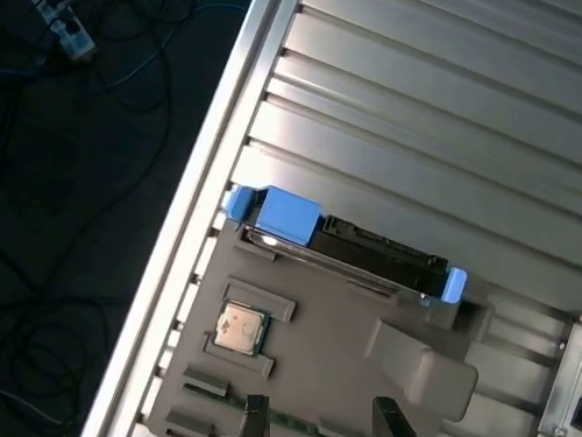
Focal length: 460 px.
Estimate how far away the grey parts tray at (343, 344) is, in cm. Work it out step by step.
Real size ≈ 21.8 cm
Edge pixels: (184, 325), (439, 426)
Size in the image = √((439 - 184)² + (426 - 325)²) = 274 px
Depth = focal length · real size / size in the image = 460 · 21.8 / 274 = 36.6 cm
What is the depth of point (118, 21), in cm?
118.8
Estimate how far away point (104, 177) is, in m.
1.18
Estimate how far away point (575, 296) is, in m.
0.37
